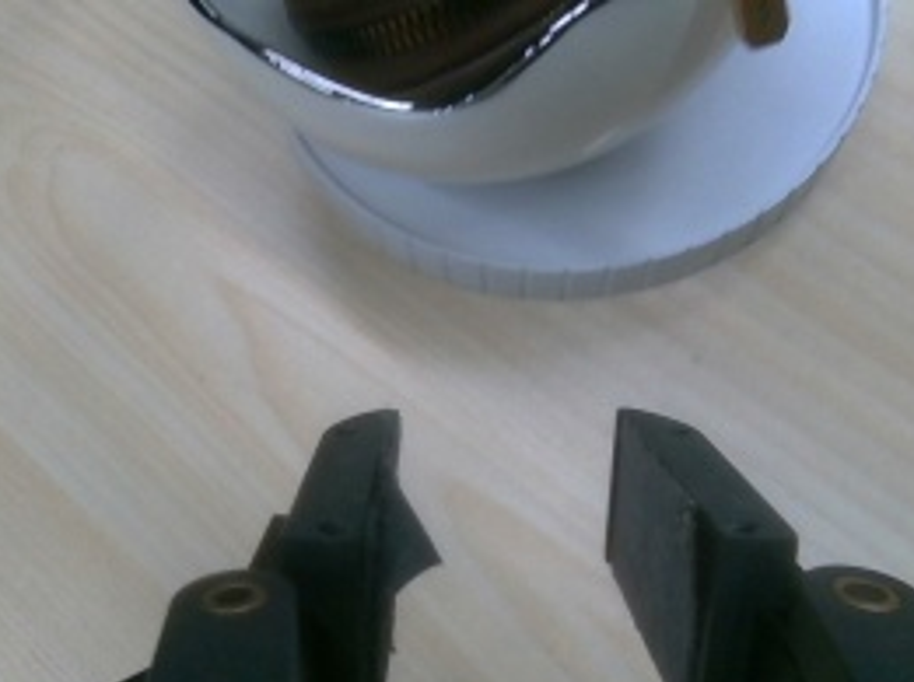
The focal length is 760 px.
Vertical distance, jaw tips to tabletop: 2.9 inches
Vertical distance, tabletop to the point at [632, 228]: 0.6 inches
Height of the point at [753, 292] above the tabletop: 0.0 inches
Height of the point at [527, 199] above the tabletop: 0.6 inches
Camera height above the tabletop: 7.3 inches
